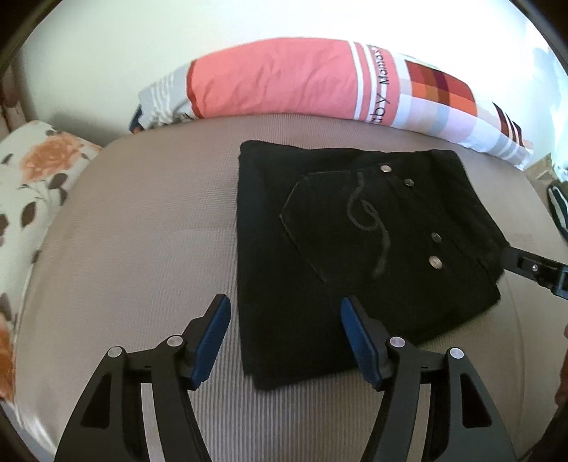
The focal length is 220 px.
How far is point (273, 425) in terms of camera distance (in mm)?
113

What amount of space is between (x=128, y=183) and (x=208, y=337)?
0.973 ft

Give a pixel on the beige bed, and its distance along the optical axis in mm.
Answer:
(142, 231), 209 mm

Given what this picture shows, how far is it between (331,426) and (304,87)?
42.7 centimetres

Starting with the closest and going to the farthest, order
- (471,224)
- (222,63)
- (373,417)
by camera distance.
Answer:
(373,417) → (471,224) → (222,63)

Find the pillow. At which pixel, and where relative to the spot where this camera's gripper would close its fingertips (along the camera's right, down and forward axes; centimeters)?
(284, 78), offset (-0.1, -30.2, 15.9)

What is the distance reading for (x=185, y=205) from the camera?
0.750 ft

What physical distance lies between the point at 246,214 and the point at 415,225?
14.6 centimetres

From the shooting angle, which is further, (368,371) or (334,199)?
(334,199)

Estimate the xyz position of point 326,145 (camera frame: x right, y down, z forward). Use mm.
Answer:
(60, -138, 293)

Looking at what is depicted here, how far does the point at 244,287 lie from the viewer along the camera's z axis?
14.5 centimetres

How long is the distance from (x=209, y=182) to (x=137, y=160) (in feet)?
0.575

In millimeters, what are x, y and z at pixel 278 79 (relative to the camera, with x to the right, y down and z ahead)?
(-11, -266, 291)

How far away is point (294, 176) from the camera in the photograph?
0.195 metres

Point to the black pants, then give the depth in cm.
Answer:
[355, 242], 16.6 cm

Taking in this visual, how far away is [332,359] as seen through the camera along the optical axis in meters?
0.125

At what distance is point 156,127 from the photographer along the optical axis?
35.5 centimetres

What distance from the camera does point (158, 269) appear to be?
7.23 inches

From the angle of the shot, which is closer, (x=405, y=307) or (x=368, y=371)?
(x=368, y=371)

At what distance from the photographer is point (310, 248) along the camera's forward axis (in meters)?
0.163
